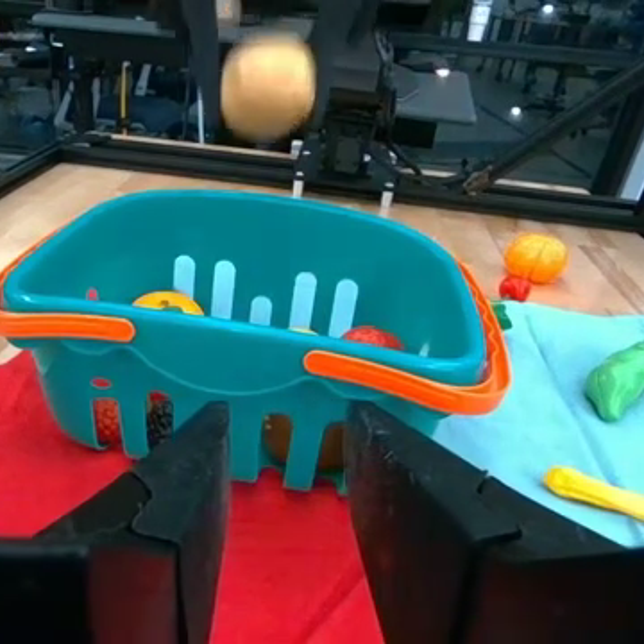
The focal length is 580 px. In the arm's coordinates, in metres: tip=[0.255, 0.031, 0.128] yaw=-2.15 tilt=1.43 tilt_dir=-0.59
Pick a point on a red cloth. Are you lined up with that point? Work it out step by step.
Red cloth: pixel (4, 474)
Where the gripper would land if it went straight down: below the picture
Error right in the picture ≈ -0.114 m
Error up in the picture ≈ 0.129 m
Picture right, in the arm's axes = (cos(yaw), sin(yaw)) = (cos(-2.15), sin(-2.15)) = (-0.547, -0.837)
Picture up, in the arm's axes = (-sin(yaw), cos(yaw)) = (0.837, -0.547)
Move = error right * picture right + error up * picture up = -0.114 * (-0.547, -0.837) + 0.129 * (0.837, -0.547) = (0.170, 0.025) m
New position = tip + move = (0.255, 0.031) + (0.170, 0.025) = (0.425, 0.056) m
Distance to move = sqrt(0.170^2 + 0.025^2) = 0.172 m
Lined up (within 0.02 m)? 0.172 >= 0.02, so no
